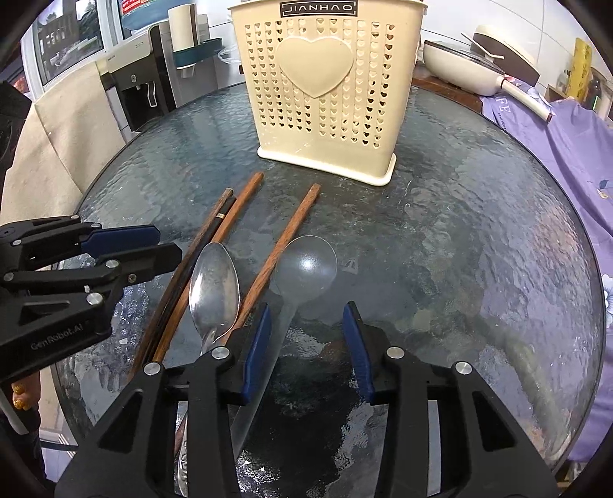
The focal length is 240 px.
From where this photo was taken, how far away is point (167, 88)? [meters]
0.546 meters
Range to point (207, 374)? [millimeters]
64 millimeters
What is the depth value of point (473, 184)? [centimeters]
20.2 centimeters
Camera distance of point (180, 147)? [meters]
0.260 meters
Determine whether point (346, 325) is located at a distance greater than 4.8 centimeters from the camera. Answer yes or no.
yes
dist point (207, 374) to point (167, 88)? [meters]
0.857 meters
